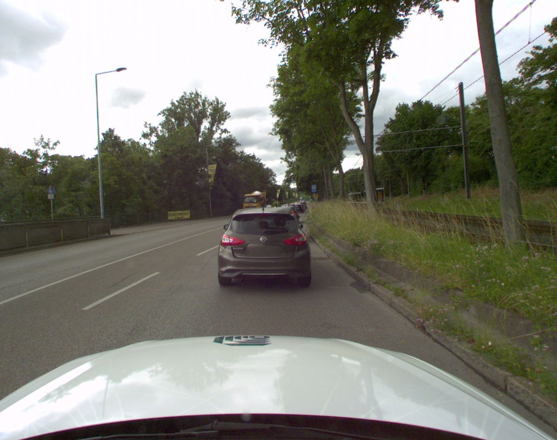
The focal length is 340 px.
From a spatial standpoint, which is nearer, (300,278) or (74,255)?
(300,278)

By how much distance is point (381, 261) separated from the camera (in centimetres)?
717

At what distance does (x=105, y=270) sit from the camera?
808cm

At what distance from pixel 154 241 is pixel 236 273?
10.8m

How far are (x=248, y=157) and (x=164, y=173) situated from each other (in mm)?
29684

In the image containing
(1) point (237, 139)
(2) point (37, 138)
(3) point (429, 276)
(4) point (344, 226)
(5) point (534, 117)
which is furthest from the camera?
(1) point (237, 139)

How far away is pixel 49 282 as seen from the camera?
22.2 feet

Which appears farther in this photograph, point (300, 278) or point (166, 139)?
point (166, 139)

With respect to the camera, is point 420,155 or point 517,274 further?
point 420,155

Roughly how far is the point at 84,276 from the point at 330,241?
8121mm

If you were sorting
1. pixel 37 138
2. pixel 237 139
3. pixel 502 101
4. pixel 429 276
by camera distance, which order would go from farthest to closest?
pixel 237 139 → pixel 37 138 → pixel 502 101 → pixel 429 276

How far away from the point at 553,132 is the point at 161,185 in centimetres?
3712

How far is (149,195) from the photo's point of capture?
36.2 meters

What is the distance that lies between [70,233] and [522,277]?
16.6m

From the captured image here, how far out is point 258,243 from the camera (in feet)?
20.2

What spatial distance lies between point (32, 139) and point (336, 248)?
2989 cm

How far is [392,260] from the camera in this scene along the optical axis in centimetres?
669

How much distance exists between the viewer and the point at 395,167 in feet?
194

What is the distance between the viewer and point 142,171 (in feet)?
114

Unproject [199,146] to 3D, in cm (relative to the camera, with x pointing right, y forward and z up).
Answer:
(-1264, 5178, 1135)

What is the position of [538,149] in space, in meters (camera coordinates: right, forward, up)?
(17.05, 25.15, 4.71)

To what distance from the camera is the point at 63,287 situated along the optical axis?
6.27 m

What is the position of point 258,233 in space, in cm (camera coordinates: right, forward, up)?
(-41, 621, -23)
